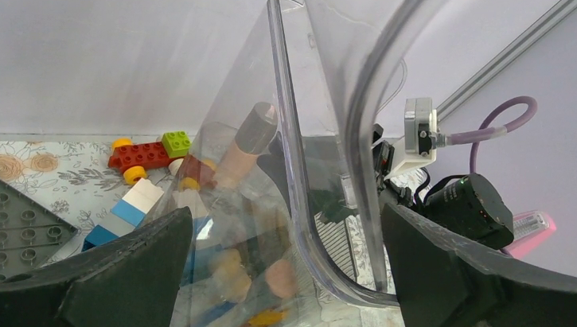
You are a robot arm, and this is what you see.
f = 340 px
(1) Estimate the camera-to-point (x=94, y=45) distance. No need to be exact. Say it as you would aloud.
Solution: Fifteen inches
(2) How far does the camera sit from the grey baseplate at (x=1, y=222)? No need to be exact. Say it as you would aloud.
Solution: Fourteen inches
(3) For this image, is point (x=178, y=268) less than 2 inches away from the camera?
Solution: Nope
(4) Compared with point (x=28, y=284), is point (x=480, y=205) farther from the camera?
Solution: Yep
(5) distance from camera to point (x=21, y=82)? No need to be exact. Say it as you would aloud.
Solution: Fifteen inches
